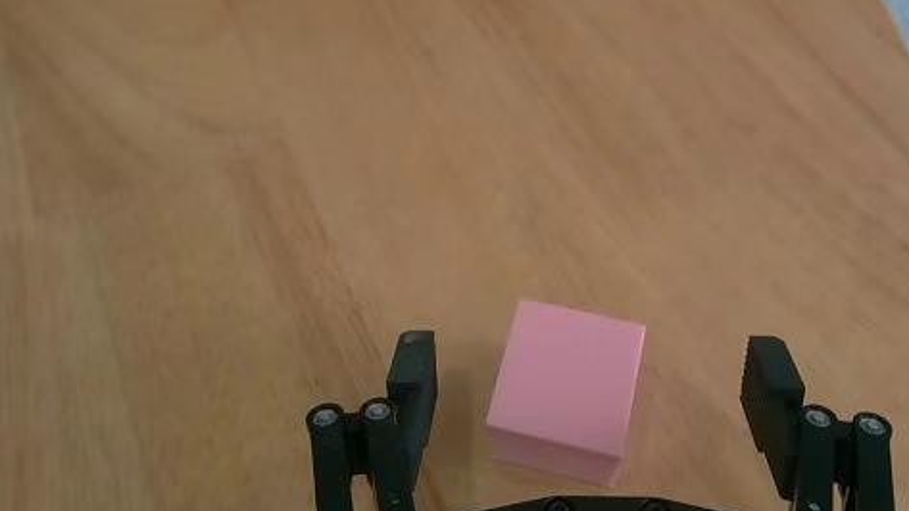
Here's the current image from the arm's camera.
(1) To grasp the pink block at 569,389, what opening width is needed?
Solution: about 1.2 inches
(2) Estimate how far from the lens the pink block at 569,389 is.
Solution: about 6.5 inches
